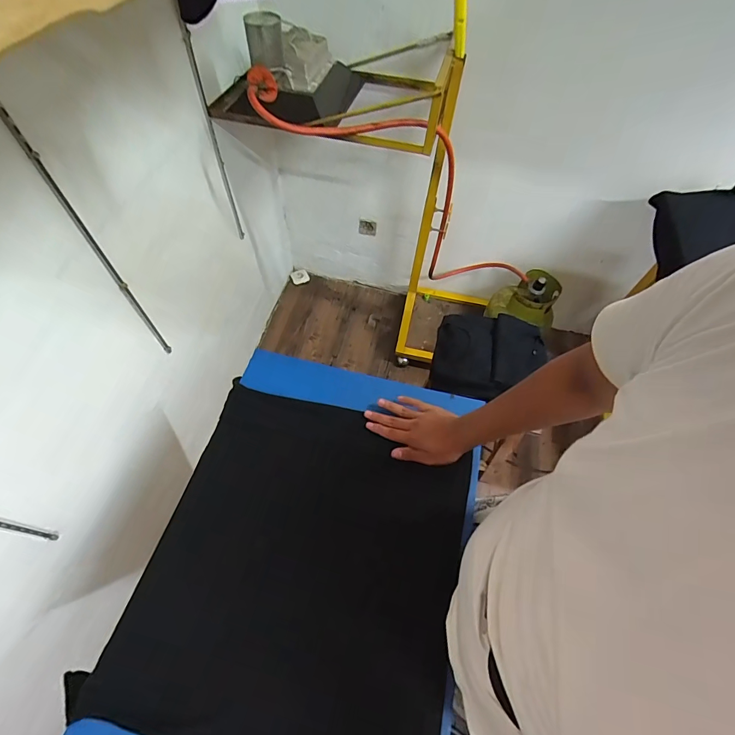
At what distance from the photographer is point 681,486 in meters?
0.218

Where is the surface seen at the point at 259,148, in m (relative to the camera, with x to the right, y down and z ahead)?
(-0.389, -0.790, 1.403)

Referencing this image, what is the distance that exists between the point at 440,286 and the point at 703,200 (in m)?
0.937

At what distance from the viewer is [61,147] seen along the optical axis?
0.675 meters

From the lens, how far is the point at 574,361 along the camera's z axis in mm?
505

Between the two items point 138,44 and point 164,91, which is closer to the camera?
point 138,44

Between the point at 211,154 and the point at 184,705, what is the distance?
1.184 meters

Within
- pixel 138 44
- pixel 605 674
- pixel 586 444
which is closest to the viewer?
pixel 605 674

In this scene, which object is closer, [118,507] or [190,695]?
[190,695]

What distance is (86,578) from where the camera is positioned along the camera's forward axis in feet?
3.194

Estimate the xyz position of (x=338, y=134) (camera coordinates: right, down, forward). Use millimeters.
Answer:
(-71, -567, 946)

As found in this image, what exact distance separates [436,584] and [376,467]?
7.75 inches

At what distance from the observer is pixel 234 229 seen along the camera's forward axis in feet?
4.257

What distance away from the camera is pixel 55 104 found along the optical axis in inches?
25.16

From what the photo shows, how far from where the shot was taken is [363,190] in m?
1.512

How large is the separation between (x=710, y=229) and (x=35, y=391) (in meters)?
1.827

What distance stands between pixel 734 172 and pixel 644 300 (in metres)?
1.645

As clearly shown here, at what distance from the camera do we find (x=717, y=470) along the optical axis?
20.4cm

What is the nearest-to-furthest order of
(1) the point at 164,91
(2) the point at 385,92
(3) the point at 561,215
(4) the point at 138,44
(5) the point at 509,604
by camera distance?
(5) the point at 509,604, (4) the point at 138,44, (1) the point at 164,91, (2) the point at 385,92, (3) the point at 561,215

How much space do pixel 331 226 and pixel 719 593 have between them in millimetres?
1730

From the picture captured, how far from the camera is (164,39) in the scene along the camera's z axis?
31.97 inches

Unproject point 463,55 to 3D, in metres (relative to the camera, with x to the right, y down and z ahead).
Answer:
(0.228, -0.741, 0.923)
